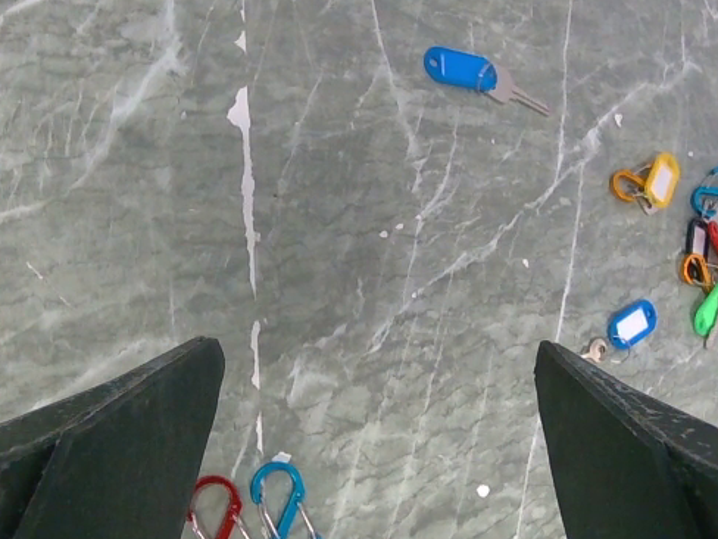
distance, fingertips to the blue carabiner clip at x=278, y=530 (inches) ... 5.7
left or right from the fingertips to the blue-tagged key at x=458, y=68 ... right
the green tag horizontal side vs hand ... right
the blue-tagged key at x=458, y=68 forward separation from fingertips along the tool axis (inches) ... 9.0
the green tag offset from the jaw tips along pointing direction (inches) ... 6.4
required lateral move for the red carabiner clip at x=233, y=513 ... left
